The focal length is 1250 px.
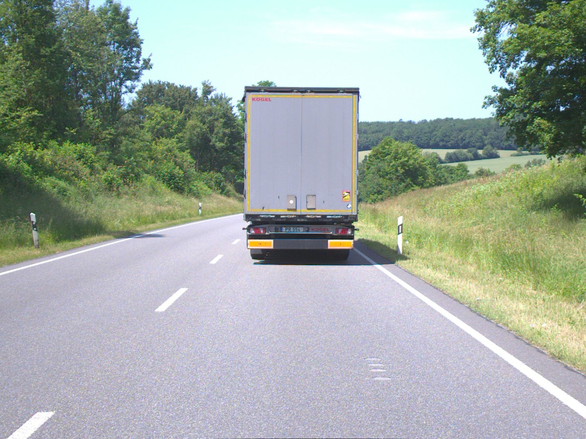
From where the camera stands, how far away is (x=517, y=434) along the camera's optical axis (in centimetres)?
816

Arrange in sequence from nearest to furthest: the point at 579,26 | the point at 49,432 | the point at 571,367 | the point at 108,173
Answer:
the point at 49,432 → the point at 571,367 → the point at 579,26 → the point at 108,173

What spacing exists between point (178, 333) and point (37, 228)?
90.2 feet

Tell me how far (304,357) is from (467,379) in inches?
76.2

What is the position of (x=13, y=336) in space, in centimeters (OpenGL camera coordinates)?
(-303, -126, -1363)

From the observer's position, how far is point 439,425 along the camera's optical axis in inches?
333

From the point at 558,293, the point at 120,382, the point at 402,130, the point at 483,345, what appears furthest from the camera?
the point at 402,130

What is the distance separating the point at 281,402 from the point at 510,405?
1727 millimetres

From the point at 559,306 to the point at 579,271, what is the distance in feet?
10.3

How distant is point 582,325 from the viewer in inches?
592

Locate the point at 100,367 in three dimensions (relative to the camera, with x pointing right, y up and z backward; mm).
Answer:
(-1725, -1313, -11258)

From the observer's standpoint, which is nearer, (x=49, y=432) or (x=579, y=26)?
(x=49, y=432)

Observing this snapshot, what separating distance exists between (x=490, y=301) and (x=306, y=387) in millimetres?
8212

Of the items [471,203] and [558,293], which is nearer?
[558,293]

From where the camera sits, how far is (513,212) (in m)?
44.9

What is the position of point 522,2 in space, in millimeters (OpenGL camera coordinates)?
(7350, 6904, -40048)

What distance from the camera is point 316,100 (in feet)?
88.5

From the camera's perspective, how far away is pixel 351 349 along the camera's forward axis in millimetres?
12694

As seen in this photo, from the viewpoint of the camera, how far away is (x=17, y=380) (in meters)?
10.4

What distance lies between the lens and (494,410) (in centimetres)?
913

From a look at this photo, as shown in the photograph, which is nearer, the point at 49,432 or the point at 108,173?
the point at 49,432

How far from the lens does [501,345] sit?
13.1m

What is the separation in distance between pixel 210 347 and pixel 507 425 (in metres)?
4.88
